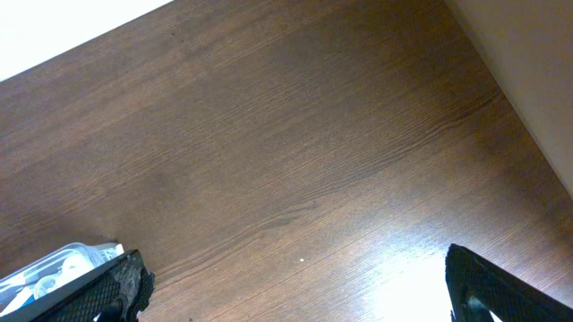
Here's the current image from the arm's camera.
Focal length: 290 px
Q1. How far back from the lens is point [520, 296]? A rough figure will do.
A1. Along the camera's viewing axis, point [520, 296] is 6 centimeters out.

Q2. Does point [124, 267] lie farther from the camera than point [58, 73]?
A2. No.

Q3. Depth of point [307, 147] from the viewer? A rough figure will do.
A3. In this image, the depth of point [307, 147] is roughly 47 centimeters.

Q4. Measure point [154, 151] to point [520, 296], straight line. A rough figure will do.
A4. The distance from point [154, 151] to point [520, 296] is 48 centimeters.

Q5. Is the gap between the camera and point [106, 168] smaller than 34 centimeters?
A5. No.

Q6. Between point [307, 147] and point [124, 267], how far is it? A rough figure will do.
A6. The straight-line distance between point [124, 267] and point [307, 147] is 40 centimeters.

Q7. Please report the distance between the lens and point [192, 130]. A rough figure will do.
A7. Along the camera's viewing axis, point [192, 130] is 47 centimeters out.

